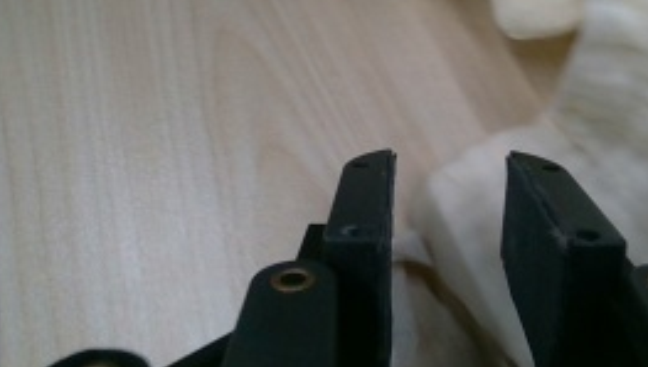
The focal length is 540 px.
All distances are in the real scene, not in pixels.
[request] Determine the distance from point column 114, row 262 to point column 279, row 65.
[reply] Approximately 2.6 inches.
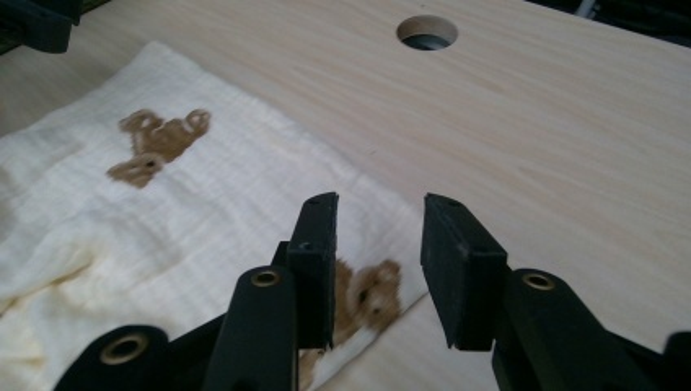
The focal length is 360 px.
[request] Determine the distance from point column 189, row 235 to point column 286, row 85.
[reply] Approximately 5.1 inches.
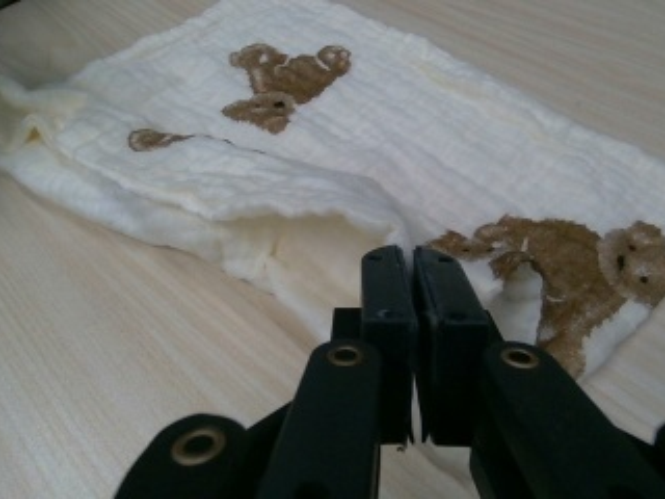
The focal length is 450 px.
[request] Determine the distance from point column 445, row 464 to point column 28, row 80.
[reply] Approximately 11.4 inches.
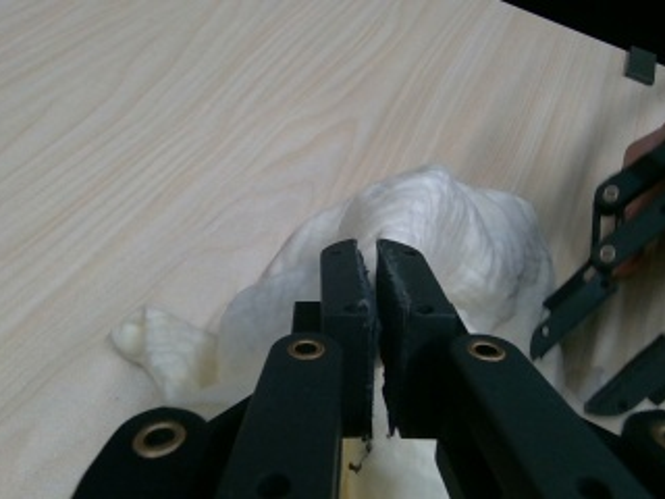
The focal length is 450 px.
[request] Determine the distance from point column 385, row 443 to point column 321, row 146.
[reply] Approximately 7.1 inches.
